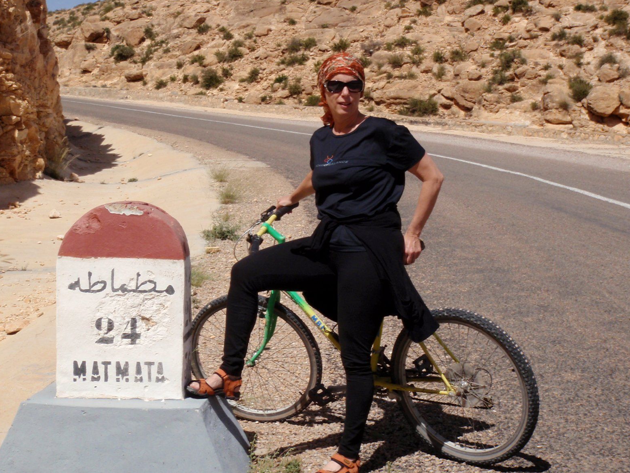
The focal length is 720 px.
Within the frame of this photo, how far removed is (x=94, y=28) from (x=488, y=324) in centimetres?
4738

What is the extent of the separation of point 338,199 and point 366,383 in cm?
83

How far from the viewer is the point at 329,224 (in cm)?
318

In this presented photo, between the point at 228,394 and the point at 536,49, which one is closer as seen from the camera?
the point at 228,394

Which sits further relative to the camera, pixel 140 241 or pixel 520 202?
pixel 520 202

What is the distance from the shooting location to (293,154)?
15.7 m

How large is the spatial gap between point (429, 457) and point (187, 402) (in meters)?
1.22

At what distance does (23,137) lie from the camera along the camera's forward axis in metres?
11.8

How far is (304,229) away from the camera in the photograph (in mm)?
8068

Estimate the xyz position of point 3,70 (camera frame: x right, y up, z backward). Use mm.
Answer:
(-4969, 2637, -11239)

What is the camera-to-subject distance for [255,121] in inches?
974

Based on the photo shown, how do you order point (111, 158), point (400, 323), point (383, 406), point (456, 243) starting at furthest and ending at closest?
point (111, 158) > point (456, 243) > point (400, 323) > point (383, 406)

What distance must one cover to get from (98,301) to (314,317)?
3.49 feet

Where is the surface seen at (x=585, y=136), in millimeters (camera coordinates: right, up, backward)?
(7911, 2916, -21451)

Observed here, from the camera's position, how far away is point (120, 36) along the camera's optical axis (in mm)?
45844

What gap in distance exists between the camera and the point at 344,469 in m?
3.20

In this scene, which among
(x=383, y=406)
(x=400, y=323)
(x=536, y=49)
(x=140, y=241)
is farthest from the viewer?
(x=536, y=49)

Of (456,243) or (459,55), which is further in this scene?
(459,55)

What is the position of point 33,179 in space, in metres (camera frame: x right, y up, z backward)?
(-4.94, 1.01, -12.39)

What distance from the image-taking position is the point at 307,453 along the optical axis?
358cm

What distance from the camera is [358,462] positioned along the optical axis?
3.24 meters

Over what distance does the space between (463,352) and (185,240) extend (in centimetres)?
140

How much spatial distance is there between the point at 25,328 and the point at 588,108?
22.2m
